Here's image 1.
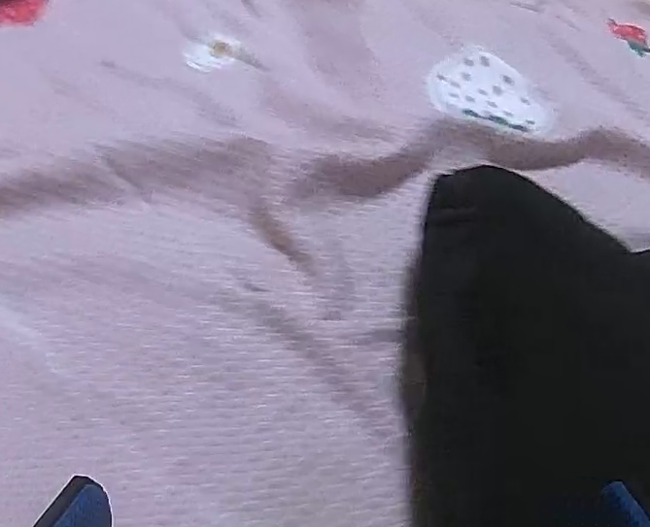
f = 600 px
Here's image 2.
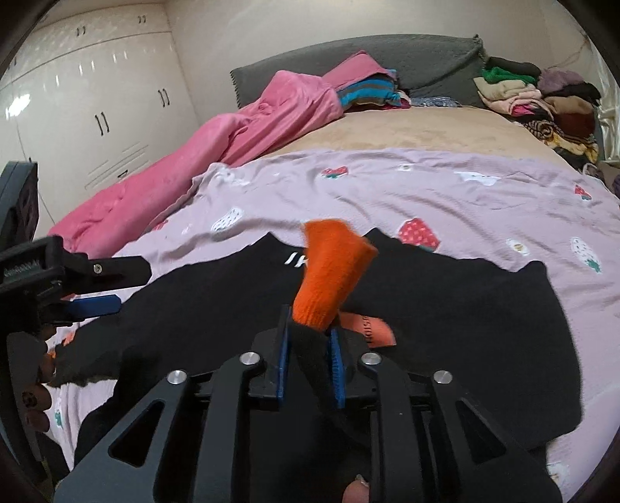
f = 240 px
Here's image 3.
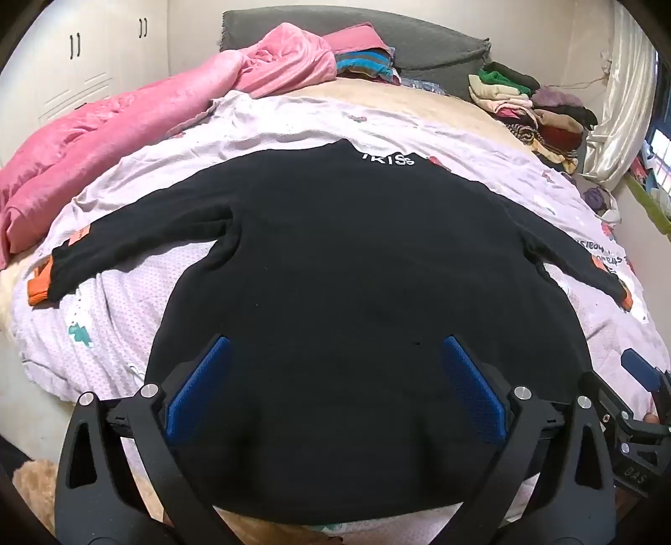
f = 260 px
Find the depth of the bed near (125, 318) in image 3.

Close to 162mm.

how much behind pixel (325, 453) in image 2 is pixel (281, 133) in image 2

747mm.

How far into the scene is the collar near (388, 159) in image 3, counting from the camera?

Approximately 381mm.

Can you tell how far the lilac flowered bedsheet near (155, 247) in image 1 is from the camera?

194mm from the camera.

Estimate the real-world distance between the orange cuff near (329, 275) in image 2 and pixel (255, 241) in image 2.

About 233mm, straight-line.

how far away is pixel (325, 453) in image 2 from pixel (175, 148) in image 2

roughly 2755mm

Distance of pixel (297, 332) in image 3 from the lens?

183mm.

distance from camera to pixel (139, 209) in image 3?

The camera is 264mm from pixel (139, 209) in image 3.

